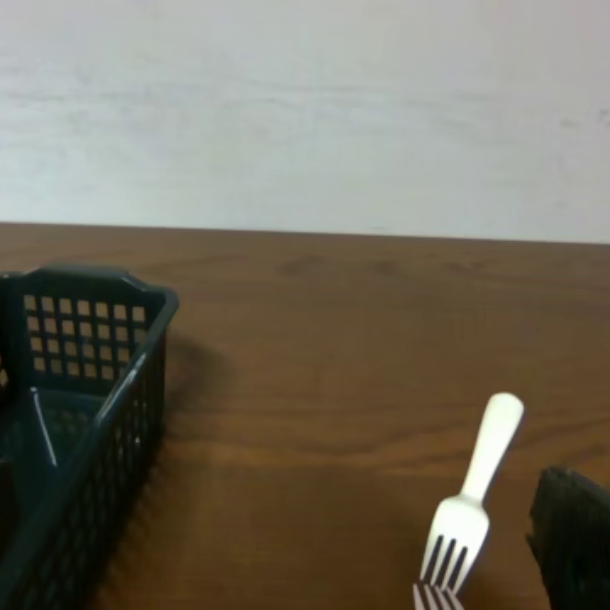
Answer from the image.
The sideways correction needed to align the end effector with the fork at (461, 519) is 9.7cm right.
Seen from the wrist camera, the black basket at (24, 378) is offset from the fingertips by 16.8cm left.
Projected onto the approach axis, the distance from the fingertips to the fork at (461, 519) comes to 13.7cm.
Measured in the wrist cam image, the fork at (461, 519)'s vertical distance from the end effector's aim line is 14.5cm down.
